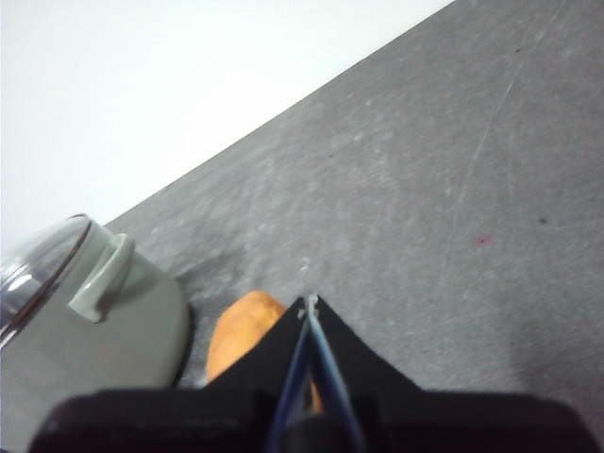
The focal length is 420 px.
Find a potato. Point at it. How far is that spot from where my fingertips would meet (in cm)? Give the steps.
Where the fingertips would meet: pixel (309, 307), depth ≈ 13.4 cm
Potato: pixel (241, 334), depth ≈ 26.9 cm
Forward = object depth − fingertip depth = 26.9 − 13.4 = 13.5 cm
Right of the fingertips ≈ -4.3 cm
Down from the fingertips ≈ 4.3 cm
Distance = √(forward² + right² + down²) = √(13.5² + (-4.3)² + 4.3²) = 14.8 cm
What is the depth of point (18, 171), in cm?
94.2
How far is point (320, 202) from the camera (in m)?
0.45
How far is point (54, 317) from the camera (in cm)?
29.3
